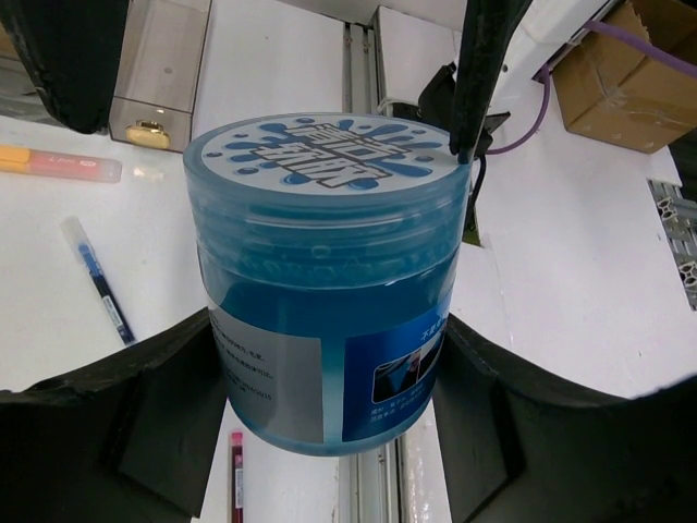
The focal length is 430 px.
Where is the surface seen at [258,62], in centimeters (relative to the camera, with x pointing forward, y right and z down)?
(54.6, -11.5, -26.0)

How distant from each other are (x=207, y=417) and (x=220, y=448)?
282mm

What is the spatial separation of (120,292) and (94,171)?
12.3 centimetres

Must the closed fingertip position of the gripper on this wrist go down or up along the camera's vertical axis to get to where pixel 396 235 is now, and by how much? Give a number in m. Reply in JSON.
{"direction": "up", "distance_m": 0.022}

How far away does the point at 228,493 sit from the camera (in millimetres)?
354

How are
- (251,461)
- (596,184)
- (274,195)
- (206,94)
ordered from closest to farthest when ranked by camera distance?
(274,195) → (251,461) → (206,94) → (596,184)

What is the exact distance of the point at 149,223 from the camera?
0.417m

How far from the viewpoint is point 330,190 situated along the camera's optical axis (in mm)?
77

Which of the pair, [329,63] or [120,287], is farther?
[329,63]

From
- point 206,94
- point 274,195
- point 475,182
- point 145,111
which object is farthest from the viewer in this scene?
point 475,182

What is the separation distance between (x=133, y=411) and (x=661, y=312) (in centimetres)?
74.9

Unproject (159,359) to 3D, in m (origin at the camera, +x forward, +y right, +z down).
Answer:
(0.093, -0.041, 0.020)

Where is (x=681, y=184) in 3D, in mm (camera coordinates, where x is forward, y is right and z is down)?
(782, 615, -149)

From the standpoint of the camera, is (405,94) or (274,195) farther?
(405,94)

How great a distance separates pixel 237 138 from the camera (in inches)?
4.02

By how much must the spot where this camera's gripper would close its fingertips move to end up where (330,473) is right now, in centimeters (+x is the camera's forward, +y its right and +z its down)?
(23.8, -1.0, 17.3)

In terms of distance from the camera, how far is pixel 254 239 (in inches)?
3.15

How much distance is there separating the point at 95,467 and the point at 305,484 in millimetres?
350

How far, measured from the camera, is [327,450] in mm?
108

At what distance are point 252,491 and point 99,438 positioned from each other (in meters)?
0.339

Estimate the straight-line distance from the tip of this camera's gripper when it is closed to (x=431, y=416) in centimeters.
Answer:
33.2

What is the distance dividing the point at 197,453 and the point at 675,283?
0.786 meters

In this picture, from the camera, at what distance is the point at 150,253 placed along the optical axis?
16.00 inches

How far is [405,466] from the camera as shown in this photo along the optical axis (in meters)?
0.410

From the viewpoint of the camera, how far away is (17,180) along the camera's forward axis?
39.0 centimetres

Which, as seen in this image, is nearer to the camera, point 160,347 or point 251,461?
point 160,347

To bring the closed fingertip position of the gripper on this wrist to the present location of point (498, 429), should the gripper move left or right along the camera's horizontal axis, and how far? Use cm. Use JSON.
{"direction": "right", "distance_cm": 3.3}
